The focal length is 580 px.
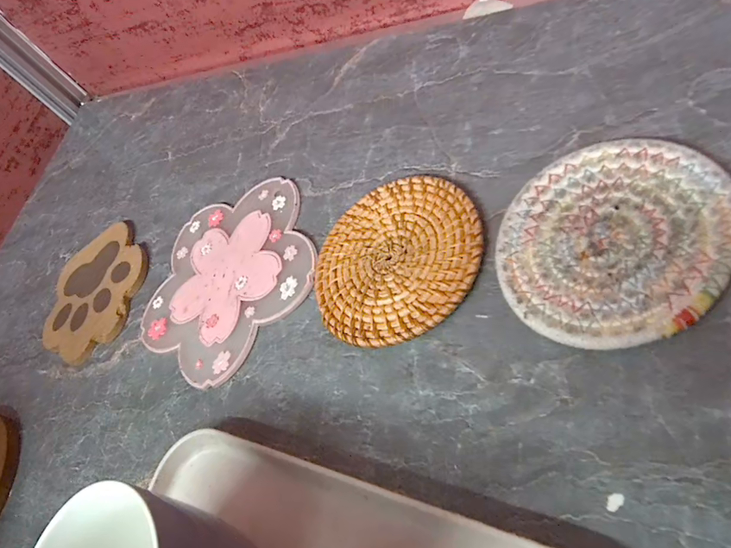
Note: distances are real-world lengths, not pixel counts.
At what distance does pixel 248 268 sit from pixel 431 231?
13.9 centimetres

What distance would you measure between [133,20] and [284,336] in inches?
16.07

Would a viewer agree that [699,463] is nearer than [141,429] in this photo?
Yes

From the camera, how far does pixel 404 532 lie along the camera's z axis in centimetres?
26.8

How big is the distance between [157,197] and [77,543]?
319 millimetres

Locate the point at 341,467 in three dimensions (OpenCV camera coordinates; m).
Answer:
(-0.014, 0.093, 0.302)

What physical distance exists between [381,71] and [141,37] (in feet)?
1.059

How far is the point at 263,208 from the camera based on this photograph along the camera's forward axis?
42.8cm

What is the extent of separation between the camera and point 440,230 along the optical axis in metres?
0.335

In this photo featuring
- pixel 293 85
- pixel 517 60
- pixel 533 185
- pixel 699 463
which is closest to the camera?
pixel 699 463

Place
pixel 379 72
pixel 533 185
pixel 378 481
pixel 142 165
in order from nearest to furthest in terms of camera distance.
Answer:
pixel 378 481 → pixel 533 185 → pixel 379 72 → pixel 142 165

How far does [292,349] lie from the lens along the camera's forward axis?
355 millimetres

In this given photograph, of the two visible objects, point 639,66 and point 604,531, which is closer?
point 604,531

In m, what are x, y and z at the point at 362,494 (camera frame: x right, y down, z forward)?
(-0.003, 0.100, 0.284)

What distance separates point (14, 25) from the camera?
0.661 metres

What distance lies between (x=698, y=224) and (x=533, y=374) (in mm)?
93

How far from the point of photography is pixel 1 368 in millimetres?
509

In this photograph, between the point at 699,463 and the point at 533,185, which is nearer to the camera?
the point at 699,463

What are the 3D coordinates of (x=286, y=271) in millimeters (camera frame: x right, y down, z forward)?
(-54, -2, 384)

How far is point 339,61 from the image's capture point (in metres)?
0.472

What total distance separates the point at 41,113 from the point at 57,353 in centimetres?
40.2

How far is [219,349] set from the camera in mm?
380

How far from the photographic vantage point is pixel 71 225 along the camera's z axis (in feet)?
1.873
